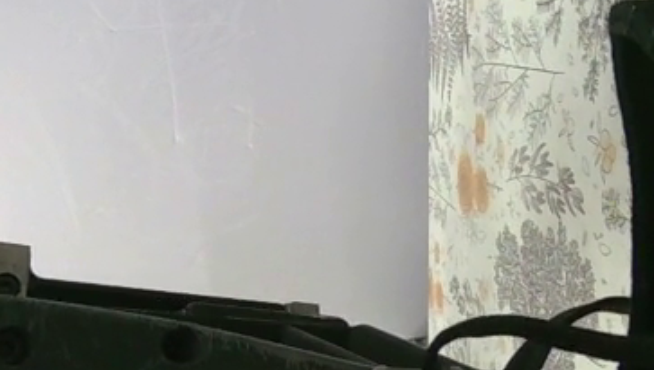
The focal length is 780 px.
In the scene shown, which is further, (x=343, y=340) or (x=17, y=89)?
(x=17, y=89)

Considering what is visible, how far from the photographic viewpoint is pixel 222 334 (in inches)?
6.54

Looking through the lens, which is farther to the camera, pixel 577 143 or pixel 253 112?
pixel 253 112

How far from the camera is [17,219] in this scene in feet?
2.426

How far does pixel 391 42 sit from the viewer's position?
721 millimetres

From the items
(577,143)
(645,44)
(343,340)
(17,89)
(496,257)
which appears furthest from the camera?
(17,89)

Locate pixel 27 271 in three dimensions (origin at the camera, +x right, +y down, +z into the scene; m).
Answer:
(-0.066, 0.020, 0.183)

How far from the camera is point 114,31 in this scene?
27.55 inches

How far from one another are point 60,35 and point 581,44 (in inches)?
19.45

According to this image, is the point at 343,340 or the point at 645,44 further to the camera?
the point at 343,340

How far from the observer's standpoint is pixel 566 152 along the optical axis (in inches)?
13.91

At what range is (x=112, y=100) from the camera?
0.716m

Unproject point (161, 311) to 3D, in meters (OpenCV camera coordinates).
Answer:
(-0.042, 0.033, 0.203)

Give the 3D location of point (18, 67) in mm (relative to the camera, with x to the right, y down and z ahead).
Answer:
(-254, -95, 702)

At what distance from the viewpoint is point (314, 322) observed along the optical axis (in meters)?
0.214

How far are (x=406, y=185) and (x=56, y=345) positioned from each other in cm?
61.6

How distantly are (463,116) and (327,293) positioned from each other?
314mm

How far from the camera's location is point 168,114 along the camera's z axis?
72.4 centimetres

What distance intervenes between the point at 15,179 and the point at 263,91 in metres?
0.233

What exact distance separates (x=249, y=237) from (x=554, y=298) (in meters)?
0.430

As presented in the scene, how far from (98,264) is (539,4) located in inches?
20.39

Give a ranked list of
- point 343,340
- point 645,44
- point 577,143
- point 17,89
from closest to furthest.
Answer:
point 645,44 < point 343,340 < point 577,143 < point 17,89

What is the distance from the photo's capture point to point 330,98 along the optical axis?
0.732 m
